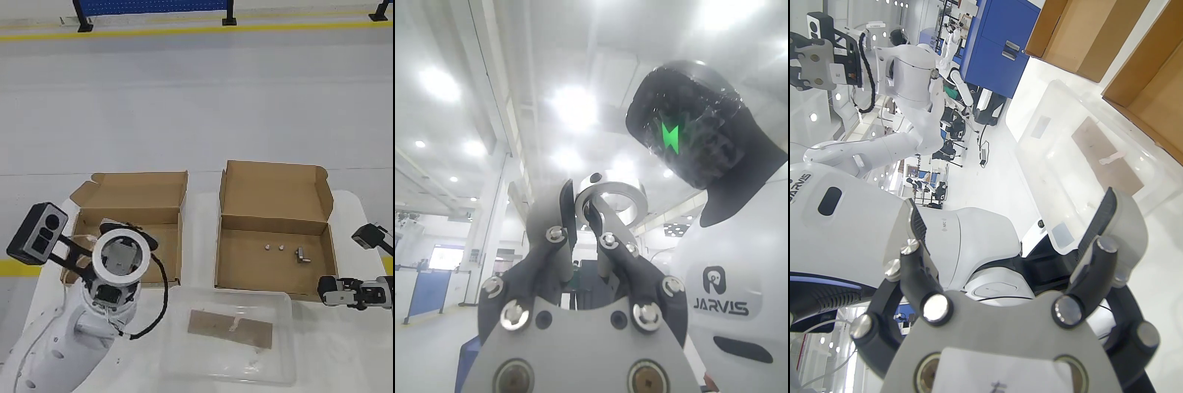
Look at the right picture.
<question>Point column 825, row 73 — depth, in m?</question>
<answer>0.264</answer>
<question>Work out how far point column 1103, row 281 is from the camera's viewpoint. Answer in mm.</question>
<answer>61</answer>
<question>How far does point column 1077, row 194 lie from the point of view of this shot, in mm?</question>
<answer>375</answer>
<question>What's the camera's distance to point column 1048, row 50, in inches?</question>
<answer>20.2</answer>
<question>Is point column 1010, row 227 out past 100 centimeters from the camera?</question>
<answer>no</answer>
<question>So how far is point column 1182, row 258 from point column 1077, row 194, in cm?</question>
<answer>19.9</answer>
